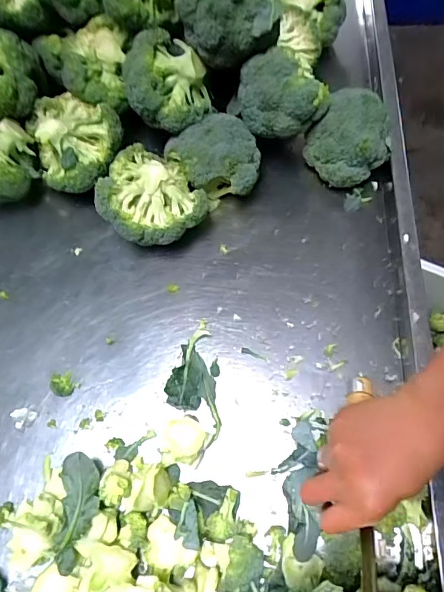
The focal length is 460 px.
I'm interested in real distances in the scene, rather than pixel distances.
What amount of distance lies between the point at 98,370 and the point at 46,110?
35.0 centimetres

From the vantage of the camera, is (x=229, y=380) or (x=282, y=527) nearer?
(x=282, y=527)

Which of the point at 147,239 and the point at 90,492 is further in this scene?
the point at 147,239

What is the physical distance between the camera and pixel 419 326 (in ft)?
1.668

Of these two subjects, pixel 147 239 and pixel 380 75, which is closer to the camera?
pixel 147 239

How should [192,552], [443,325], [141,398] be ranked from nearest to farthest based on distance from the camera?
1. [192,552]
2. [141,398]
3. [443,325]

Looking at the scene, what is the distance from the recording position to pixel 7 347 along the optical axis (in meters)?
0.559

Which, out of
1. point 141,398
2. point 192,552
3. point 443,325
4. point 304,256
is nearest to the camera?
point 192,552

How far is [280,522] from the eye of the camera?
0.469 m

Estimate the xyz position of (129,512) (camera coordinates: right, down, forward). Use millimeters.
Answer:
(-91, 212, 445)

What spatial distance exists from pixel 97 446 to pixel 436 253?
4.210 feet

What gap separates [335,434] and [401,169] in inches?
15.79

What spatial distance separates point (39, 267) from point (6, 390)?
16.3 centimetres

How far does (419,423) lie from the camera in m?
0.341

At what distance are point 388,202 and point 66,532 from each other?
54.2 centimetres

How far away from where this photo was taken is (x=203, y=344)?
0.537m

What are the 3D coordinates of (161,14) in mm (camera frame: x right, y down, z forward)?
(-75, -349, 566)

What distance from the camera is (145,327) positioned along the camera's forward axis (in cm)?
56.2

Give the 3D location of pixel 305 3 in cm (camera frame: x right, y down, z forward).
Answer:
(11.9, -41.5, 64.5)

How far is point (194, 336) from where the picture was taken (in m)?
0.541

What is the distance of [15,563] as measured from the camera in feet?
1.453

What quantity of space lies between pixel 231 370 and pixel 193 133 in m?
0.293

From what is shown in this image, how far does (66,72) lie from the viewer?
0.592 meters
